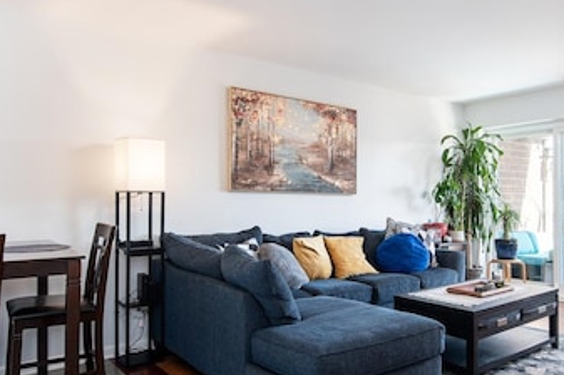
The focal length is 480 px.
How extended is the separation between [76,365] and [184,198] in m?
1.85

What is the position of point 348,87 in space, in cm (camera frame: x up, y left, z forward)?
(108, -76, 523)

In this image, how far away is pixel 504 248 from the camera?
5.27 meters

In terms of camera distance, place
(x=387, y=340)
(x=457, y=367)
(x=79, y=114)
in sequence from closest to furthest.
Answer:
(x=387, y=340), (x=457, y=367), (x=79, y=114)

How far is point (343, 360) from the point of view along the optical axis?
7.18ft

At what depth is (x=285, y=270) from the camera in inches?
141

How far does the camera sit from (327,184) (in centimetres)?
496

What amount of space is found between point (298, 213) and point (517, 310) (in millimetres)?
2254

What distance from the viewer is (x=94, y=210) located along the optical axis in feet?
12.1

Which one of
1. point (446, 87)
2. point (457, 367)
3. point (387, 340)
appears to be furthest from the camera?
point (446, 87)

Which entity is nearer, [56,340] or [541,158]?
[56,340]

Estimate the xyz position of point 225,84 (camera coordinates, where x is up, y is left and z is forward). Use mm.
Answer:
(906, 479, 4352)

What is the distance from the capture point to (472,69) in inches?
186

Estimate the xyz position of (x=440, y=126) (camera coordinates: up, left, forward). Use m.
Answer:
(0.80, -2.13, 6.18)

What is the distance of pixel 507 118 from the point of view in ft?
19.2

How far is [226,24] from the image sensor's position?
12.0 feet

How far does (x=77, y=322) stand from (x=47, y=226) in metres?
1.28

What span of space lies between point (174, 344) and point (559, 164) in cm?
474

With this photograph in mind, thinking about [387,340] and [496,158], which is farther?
[496,158]

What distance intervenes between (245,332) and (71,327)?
0.85m

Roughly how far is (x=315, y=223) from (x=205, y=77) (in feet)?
5.84

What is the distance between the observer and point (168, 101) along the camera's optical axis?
407 centimetres

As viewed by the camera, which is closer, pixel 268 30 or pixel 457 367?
pixel 457 367
